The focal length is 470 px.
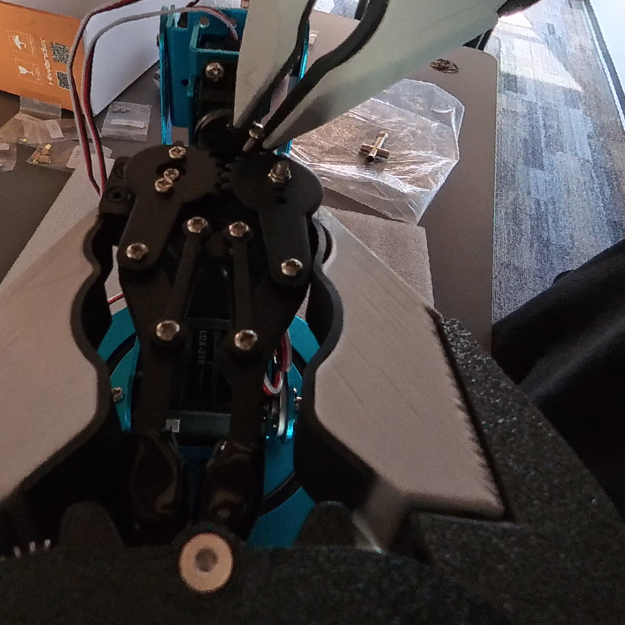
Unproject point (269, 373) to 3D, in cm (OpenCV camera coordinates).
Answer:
(-1.6, 2.0, 16.7)

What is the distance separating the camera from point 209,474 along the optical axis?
0.083m

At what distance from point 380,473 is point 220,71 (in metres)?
0.123

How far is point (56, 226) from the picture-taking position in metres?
0.306

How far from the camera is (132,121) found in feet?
1.304

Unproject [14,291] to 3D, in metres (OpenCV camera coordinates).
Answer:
(-0.062, -0.004, 0.088)

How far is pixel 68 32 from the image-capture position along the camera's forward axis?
32.6 cm

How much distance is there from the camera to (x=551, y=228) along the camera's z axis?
7.512 feet

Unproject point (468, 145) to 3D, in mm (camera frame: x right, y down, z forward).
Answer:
(148, -167, 492)

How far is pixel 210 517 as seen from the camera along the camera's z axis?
7.9 centimetres

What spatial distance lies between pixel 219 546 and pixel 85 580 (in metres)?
0.015

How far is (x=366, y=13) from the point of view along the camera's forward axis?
0.385 feet

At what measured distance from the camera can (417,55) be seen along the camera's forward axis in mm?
118

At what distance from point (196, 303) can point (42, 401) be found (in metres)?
0.046

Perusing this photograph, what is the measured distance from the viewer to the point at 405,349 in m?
0.092
